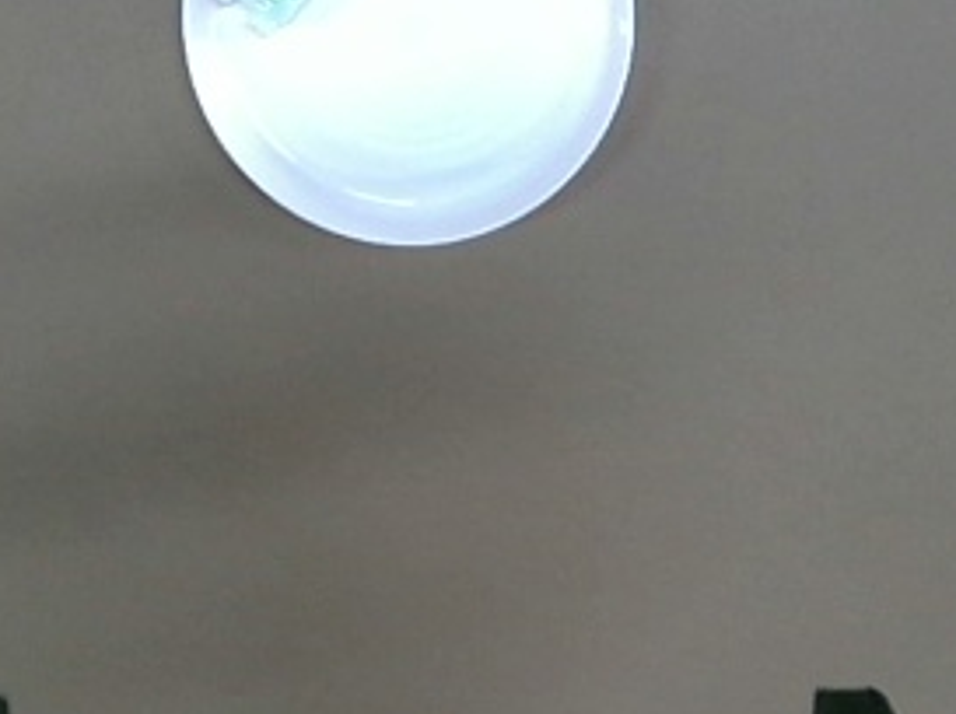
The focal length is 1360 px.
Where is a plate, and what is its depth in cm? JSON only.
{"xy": [439, 89], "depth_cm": 57.6}
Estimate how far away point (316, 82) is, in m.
0.575
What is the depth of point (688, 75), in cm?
57.5
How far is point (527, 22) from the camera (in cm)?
57.0
